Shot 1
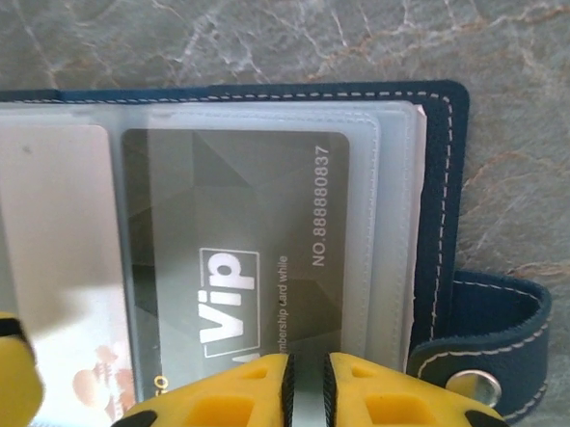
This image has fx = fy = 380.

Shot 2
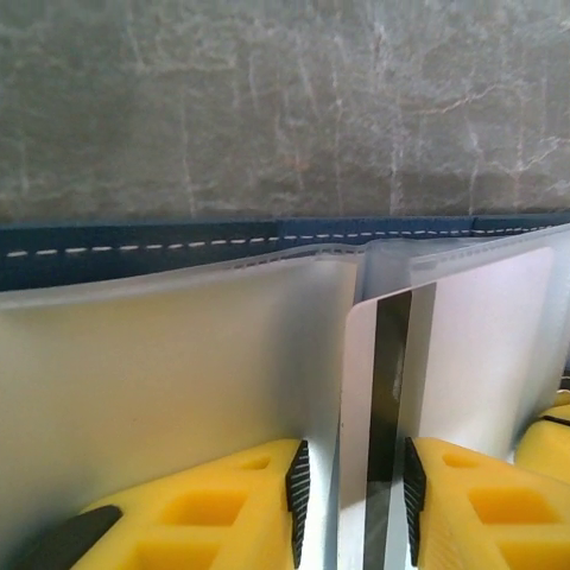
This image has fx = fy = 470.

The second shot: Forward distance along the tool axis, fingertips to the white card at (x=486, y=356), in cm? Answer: 1.3 cm.
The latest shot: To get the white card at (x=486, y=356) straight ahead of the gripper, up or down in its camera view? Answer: Up.
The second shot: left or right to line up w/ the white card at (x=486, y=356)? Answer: Right.
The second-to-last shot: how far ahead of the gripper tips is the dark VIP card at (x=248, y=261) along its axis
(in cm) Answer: 0.9 cm.
